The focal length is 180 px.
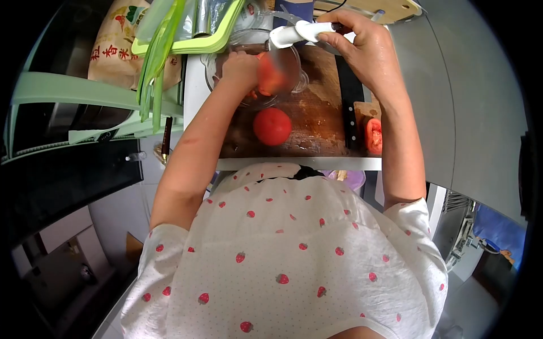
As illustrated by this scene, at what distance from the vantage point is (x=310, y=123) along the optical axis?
1.300ft

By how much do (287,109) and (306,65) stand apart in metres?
0.131

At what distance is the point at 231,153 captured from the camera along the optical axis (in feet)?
1.379

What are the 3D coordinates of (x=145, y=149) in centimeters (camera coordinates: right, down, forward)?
(-102.3, -23.0, 119.3)

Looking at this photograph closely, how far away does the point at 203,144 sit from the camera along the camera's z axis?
22.1 cm

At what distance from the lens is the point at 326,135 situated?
15.73 inches

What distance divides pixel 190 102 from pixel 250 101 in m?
0.170

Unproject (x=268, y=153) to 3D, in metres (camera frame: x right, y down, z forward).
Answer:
(0.003, -0.056, 0.418)

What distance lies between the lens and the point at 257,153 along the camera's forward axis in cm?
41.9

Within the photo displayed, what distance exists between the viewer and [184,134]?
0.733 ft

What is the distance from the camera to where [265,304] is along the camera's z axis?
11.0 cm

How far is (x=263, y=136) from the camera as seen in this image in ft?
1.145

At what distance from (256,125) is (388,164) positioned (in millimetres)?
258

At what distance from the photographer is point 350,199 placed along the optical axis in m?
0.218

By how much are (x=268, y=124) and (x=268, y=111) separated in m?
0.029

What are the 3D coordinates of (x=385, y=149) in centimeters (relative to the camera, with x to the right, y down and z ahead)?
(17.1, -4.0, 20.9)
